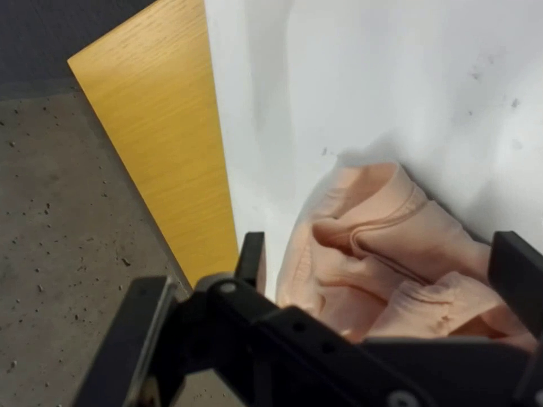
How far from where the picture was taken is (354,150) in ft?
0.718

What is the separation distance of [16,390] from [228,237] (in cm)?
21.7

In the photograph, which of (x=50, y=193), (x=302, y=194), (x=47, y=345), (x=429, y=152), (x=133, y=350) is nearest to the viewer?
(x=133, y=350)

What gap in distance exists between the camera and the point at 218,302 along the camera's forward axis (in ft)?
0.360

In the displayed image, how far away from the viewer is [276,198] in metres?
0.242

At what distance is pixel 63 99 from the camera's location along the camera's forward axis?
1.438 ft

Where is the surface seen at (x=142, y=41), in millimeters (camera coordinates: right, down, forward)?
(-123, -156, 412)

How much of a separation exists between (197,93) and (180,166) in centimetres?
7.9

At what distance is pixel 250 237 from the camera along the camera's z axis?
5.83 inches

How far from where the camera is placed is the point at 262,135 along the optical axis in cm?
23.2

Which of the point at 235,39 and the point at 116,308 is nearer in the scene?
the point at 235,39

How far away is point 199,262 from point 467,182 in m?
0.332

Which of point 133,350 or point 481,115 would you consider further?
point 481,115

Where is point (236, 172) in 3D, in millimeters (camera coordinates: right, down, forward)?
(-20, -18, 244)

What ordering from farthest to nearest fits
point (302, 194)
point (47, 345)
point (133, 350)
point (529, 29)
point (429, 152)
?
point (47, 345) > point (302, 194) > point (429, 152) > point (529, 29) > point (133, 350)

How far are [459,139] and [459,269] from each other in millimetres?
64

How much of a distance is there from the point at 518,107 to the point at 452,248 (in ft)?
0.241

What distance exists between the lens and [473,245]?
0.194m

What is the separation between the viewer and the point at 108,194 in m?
0.445

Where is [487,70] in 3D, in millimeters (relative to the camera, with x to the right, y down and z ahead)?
(101, -62, 186)

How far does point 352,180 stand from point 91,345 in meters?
0.285

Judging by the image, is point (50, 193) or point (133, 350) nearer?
point (133, 350)

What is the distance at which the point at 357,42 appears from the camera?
0.200 meters
